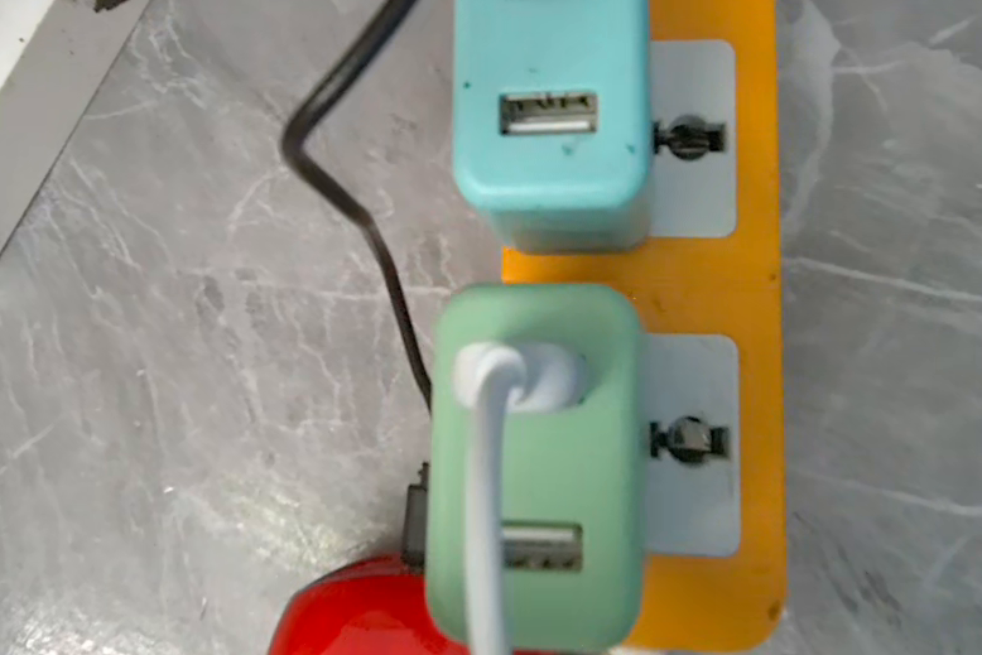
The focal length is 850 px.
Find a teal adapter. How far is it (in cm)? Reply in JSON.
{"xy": [550, 51], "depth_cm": 10.9}
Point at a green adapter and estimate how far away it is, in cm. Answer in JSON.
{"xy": [576, 456], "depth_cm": 10.0}
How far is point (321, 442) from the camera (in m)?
0.182
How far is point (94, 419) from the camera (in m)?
0.190
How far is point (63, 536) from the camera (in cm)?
18.6
